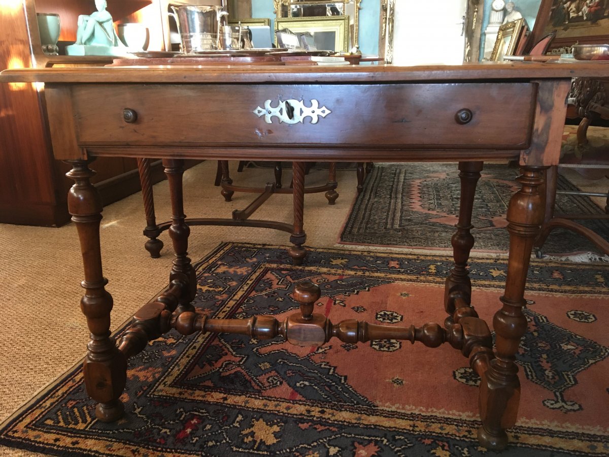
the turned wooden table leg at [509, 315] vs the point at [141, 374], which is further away The point at [141, 374]
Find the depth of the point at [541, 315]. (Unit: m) About 2.232 m
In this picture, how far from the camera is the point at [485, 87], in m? About 1.432 m
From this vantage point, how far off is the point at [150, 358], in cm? About 200.6 cm
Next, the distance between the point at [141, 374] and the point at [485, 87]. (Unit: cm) About 114.1 cm
